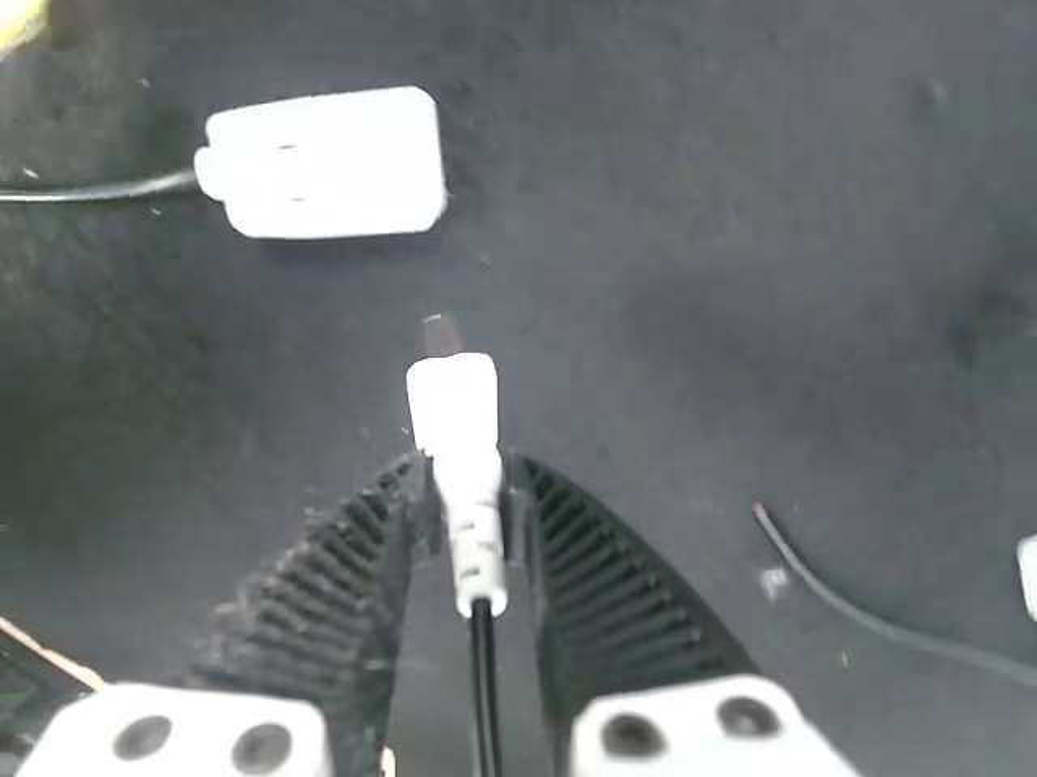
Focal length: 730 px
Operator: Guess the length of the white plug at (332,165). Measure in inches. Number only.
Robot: 2.3
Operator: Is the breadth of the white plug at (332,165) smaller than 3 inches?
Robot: Yep.
